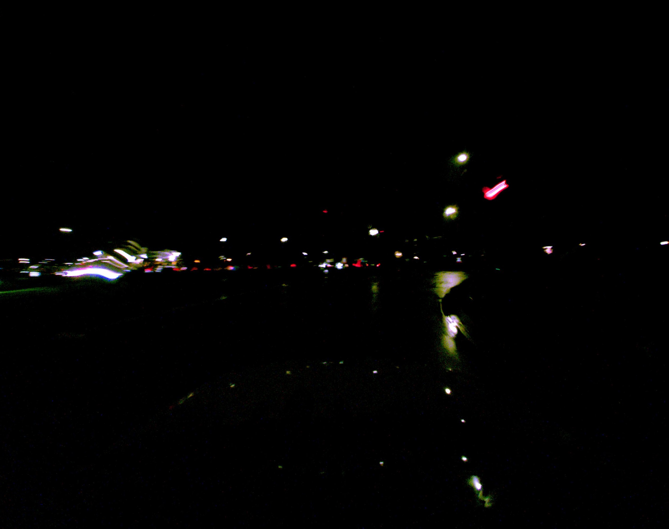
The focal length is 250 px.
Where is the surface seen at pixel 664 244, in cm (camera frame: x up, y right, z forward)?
(54, 976, 751)

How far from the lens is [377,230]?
149ft

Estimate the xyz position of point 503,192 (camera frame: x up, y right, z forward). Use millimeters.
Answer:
(1334, 3166, 4818)

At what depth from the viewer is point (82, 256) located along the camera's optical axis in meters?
35.1

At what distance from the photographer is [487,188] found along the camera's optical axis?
5.05m

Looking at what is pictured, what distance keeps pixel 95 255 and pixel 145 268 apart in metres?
23.8

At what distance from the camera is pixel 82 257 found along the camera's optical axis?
35.2 metres

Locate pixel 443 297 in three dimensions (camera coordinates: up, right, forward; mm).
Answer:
(-1350, 4164, 10016)

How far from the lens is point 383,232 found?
149 ft

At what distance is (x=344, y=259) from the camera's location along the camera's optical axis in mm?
45695

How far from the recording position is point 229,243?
27.3m

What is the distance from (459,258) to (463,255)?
2.61 feet

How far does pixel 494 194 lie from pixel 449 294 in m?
5.61

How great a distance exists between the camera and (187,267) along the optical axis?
6423 cm

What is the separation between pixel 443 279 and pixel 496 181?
46.4 ft

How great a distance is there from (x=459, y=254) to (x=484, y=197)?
44570 millimetres

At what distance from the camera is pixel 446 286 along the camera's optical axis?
47.4 feet
